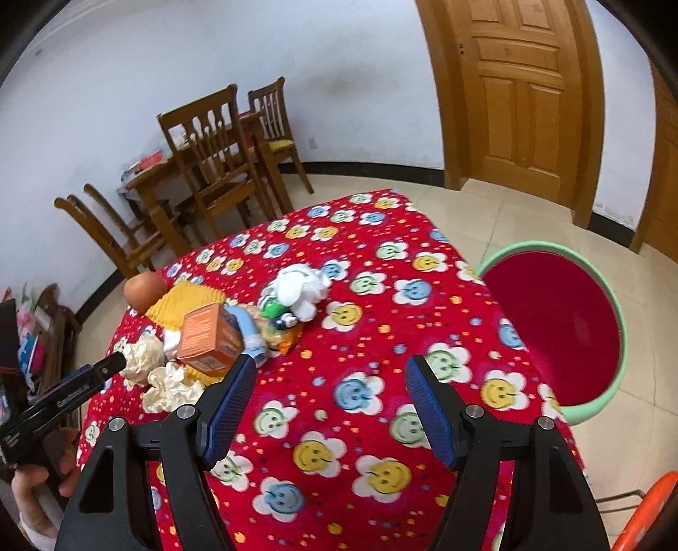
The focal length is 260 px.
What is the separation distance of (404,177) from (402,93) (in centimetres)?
61.2

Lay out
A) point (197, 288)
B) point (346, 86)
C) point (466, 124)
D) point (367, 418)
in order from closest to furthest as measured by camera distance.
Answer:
1. point (367, 418)
2. point (197, 288)
3. point (466, 124)
4. point (346, 86)

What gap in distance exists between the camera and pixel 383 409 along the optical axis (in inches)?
7.11

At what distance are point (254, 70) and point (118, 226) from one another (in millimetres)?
1732

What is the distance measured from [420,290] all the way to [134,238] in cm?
197.0

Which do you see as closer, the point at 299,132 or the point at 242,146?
the point at 242,146

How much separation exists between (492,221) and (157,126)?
2.66 meters

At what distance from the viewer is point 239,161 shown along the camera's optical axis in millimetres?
1201

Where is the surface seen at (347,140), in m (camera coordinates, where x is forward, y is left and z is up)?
(1.754, -0.110, 1.128)

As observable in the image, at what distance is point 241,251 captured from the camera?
40.0cm

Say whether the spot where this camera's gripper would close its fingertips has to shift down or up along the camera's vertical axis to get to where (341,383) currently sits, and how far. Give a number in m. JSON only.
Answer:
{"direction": "down", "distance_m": 0.038}

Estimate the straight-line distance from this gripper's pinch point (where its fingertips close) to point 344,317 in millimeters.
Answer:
125

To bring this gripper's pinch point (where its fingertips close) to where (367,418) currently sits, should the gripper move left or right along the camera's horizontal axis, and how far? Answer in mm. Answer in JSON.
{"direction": "right", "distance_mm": 25}

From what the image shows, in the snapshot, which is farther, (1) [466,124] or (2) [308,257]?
(1) [466,124]

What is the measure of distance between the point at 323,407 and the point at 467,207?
4.912 ft

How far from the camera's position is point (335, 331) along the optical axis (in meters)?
0.24

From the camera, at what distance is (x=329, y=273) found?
30.7cm

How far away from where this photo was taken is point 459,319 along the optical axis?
215 mm

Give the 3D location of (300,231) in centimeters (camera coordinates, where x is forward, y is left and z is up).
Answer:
(39.8, 5.1, 9.1)

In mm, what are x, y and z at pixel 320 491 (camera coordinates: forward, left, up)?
(142, 8, -139)

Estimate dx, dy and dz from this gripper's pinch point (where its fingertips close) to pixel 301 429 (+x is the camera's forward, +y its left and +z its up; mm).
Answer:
(49, 25, -70)

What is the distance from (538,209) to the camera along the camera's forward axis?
1.16 metres

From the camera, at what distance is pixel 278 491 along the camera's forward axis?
5.65 inches

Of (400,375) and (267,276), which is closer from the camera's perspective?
(400,375)

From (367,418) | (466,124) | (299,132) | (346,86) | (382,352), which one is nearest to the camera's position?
(367,418)

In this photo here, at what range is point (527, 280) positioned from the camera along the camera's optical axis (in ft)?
1.02

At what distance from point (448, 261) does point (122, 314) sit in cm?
214.3
